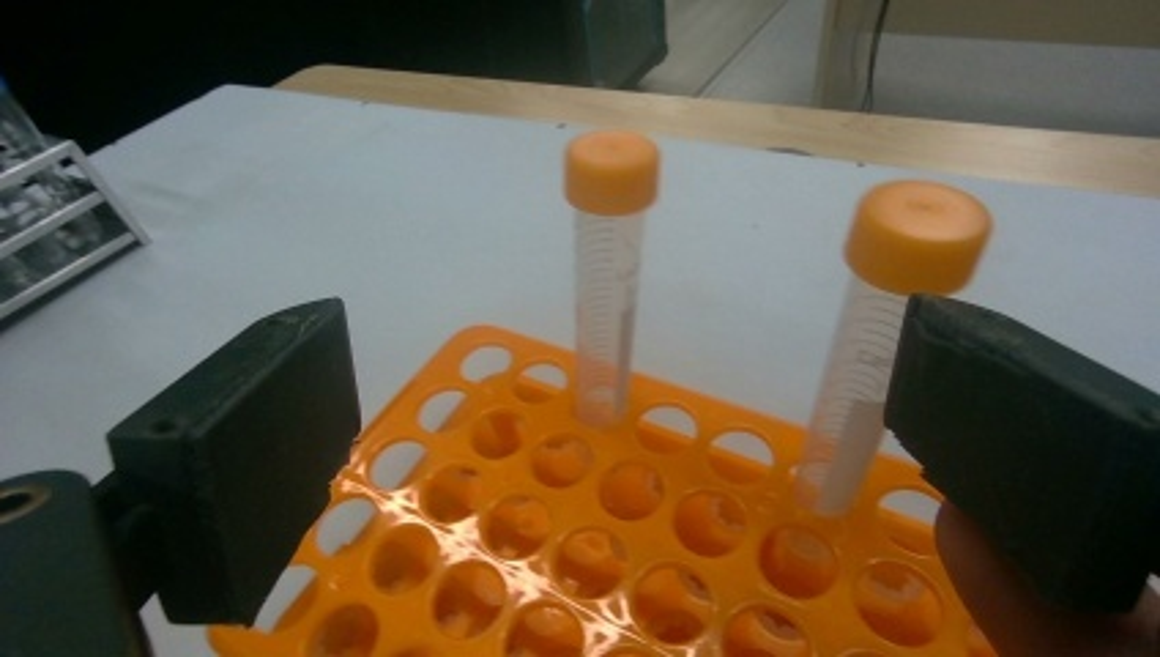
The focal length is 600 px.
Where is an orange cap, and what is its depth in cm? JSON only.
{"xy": [920, 228], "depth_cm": 9.7}
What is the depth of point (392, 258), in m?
0.342
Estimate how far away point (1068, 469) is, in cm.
6.2
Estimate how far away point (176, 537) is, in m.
0.062
